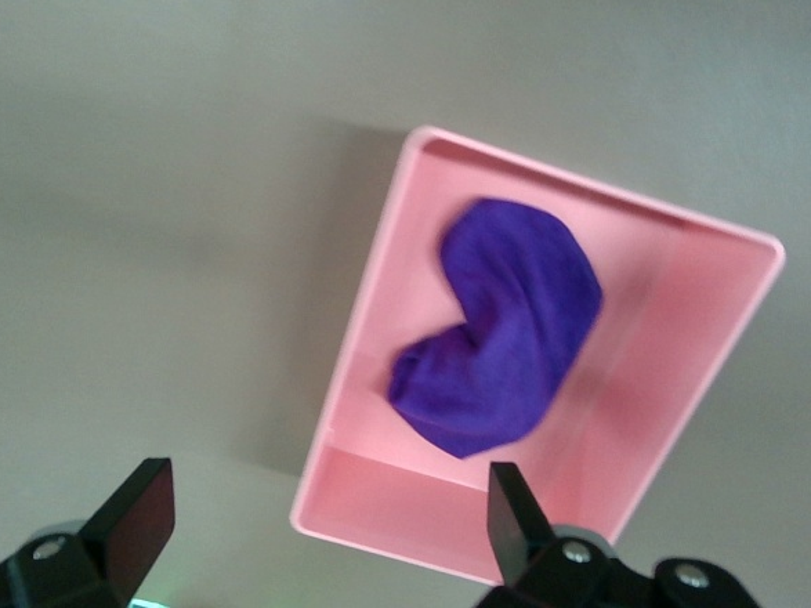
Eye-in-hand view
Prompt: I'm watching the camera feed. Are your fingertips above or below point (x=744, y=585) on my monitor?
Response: Above.

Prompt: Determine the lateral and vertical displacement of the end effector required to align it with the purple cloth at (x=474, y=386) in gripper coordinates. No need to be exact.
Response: Right by 97 millimeters, down by 59 millimeters.

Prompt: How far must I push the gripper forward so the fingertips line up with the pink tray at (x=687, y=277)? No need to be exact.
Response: 244 millimeters.

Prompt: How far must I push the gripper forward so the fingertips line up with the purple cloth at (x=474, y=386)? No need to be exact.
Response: 266 millimeters.

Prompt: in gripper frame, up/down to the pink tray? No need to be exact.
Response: Up by 33 millimeters.

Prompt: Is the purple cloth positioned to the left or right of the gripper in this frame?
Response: Right.

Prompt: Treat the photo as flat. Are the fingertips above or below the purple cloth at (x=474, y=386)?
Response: Below.

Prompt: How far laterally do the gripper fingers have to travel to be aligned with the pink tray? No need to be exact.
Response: Right by 253 millimeters.

